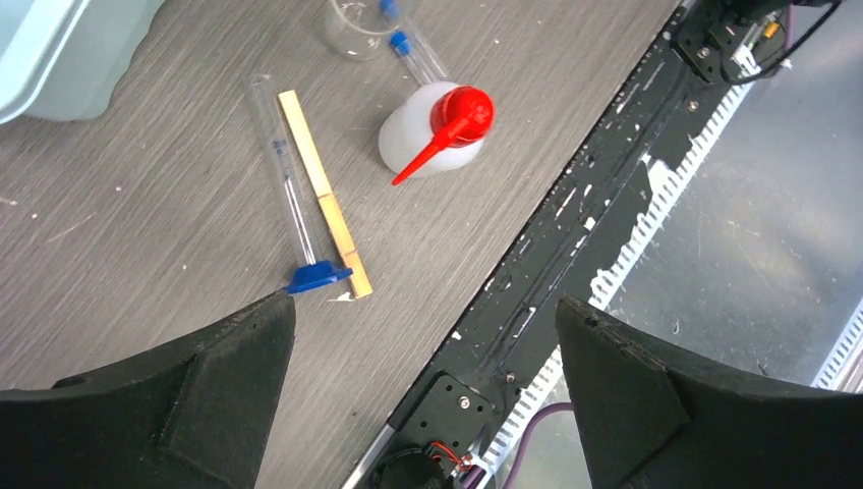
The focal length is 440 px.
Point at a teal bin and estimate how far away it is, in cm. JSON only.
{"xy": [70, 40], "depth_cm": 20.6}
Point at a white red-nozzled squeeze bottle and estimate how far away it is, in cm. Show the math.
Pixel: (436, 127)
Edge pixels: (424, 86), (447, 169)
Span in pixels = √((447 − 424)² + (169 − 86)²) = 86 px
True span ≈ 5.6 cm
Distance = focal length × true span ÷ span in pixels = 440 × 5.6 ÷ 86 = 28.7 cm
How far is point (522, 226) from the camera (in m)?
0.427
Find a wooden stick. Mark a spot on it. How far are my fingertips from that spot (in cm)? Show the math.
Where the fingertips would meet: at (423, 300), depth ≈ 14.9 cm
Wooden stick: at (360, 285), depth ≈ 36.7 cm
Forward = object depth − fingertip depth = 36.7 − 14.9 = 21.8 cm
Right of the fingertips ≈ -5.6 cm
Down from the fingertips ≈ 1.4 cm
Straight-line distance = √(forward² + right² + down²) = √(21.8² + (-5.6)² + 1.4²) = 22.6 cm
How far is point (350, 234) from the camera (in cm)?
37.8
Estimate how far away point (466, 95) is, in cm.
24.8
